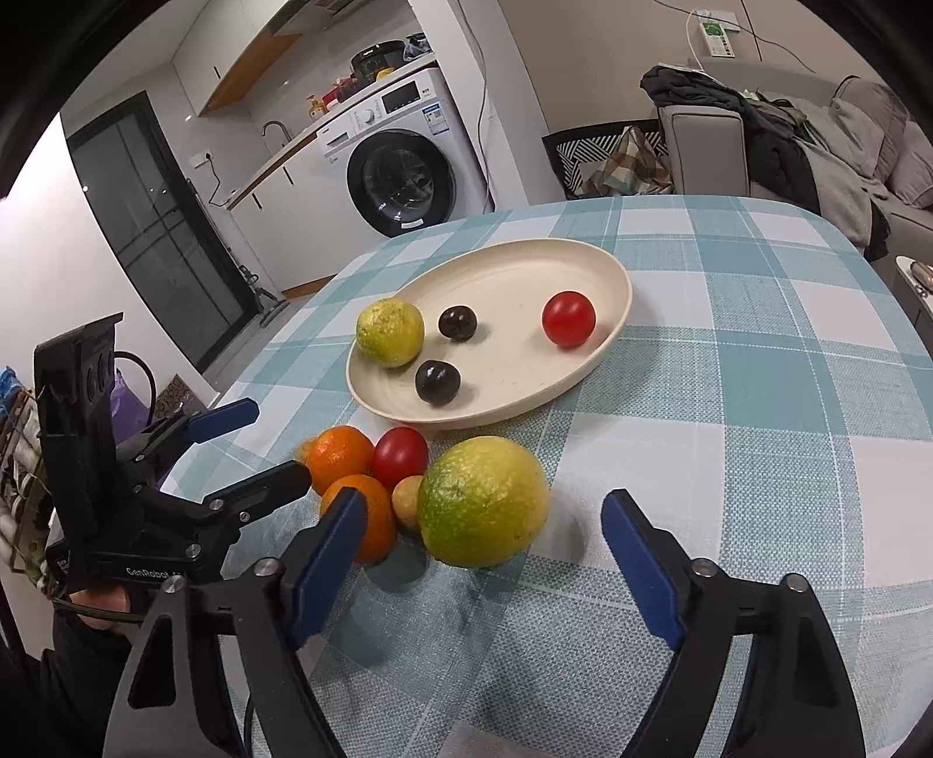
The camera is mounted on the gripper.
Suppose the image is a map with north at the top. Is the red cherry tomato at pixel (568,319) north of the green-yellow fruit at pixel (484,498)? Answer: yes
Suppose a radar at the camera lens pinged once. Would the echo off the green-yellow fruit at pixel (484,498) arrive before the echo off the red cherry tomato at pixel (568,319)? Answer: yes
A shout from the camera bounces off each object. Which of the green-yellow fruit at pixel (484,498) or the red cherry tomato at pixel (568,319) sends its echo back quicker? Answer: the green-yellow fruit
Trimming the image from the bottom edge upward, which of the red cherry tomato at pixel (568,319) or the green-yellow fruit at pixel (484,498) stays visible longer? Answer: the red cherry tomato
